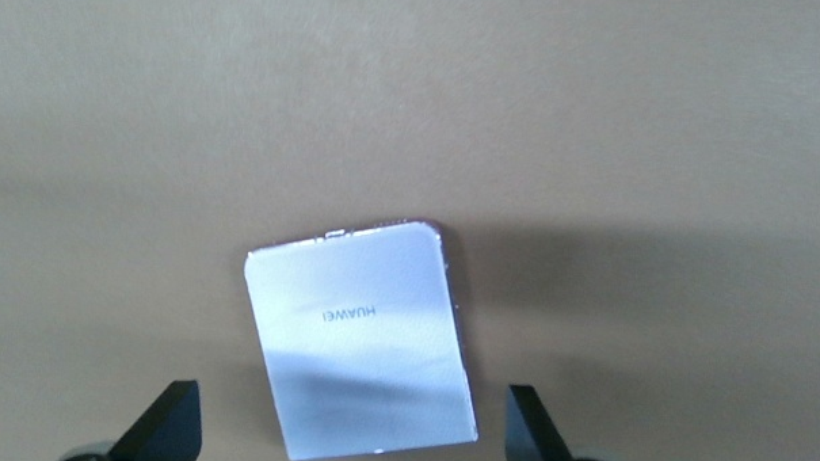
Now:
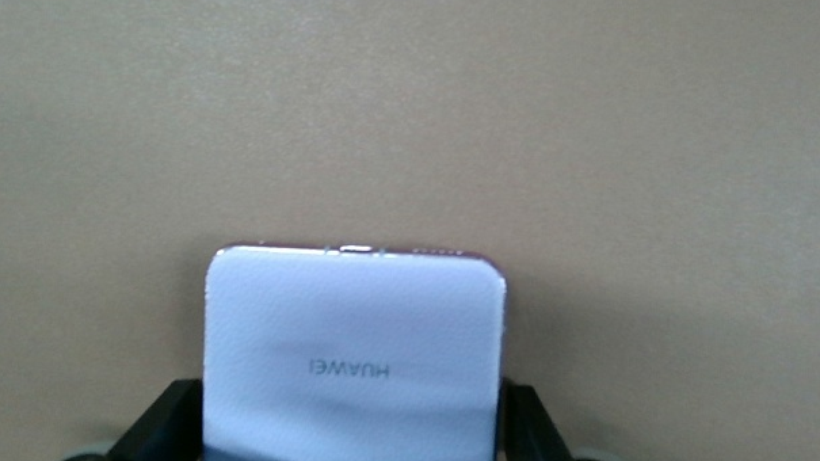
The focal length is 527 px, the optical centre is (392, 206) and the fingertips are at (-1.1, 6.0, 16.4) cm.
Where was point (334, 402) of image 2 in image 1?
[345, 336]
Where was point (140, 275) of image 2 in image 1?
[205, 281]
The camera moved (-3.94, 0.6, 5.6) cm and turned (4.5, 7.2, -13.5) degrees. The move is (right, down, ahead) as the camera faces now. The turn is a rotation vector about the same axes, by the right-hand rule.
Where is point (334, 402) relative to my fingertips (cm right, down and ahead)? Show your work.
Match in image 1: (345, 336)
Lens distortion: small
Corrected for the turn = (345, 336) rotated by (-4.5, -7.2, 13.5) degrees = (240, 361)
Parallax in x = 240 − 334 = -94 px
Pixels from centre = 240 − 392 = -152 px
Depth = (focal length × move right − pixels from centre × move ahead) ÷ parallax = (527 × (-3.94) − (-152) × 5.6) ÷ (-94) = (-2076.38 − (-851.2)) ÷ (-94) = -1225.18 ÷ (-94) = 13.0 cm
Right of the camera = (x − centre x) × depth ÷ focal length = (334 − 392) × 13.0 ÷ 527 = -1.4 cm
Down from the camera = (y − centre y) × depth ÷ focal length = (402 − 206) × 13.0 ÷ 527 = 4.8 cm
From the fingertips = (right, down, depth) − fingertips = (-1.4, 4.8, 13.0) − (-1.1, 6.0, 16.4) = (-0.3, -1.2, -3.4) cm
Between the fingers? maybe
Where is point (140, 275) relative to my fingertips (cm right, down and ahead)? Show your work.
Match in image 1: (205, 281)
Lens distortion: small
Corrected for the turn = (205, 281) rotated by (-4.5, -7.2, 13.5) degrees = (106, 272)
Parallax in x = 106 − 140 = -34 px
Pixels from centre = 106 − 392 = -286 px
Depth = (focal length × move right − pixels from centre × move ahead) ÷ parallax = (527 × (-3.94) − (-286) × 5.6) ÷ (-34) = (-2076.38 − (-1601.6)) ÷ (-34) = -474.78 ÷ (-34) = 14.0 cm
Right of the camera = (x − centre x) × depth ÷ focal length = (140 − 392) × 14.0 ÷ 527 = -6.7 cm
Down from the camera = (y − centre y) × depth ÷ focal length = (275 − 206) × 14.0 ÷ 527 = 1.8 cm
From the fingertips = (right, down, depth) − fingertips = (-6.7, 1.8, 14.0) − (-1.1, 6.0, 16.4) = (-5.6, -4.2, -2.4) cm
Between the fingers? no
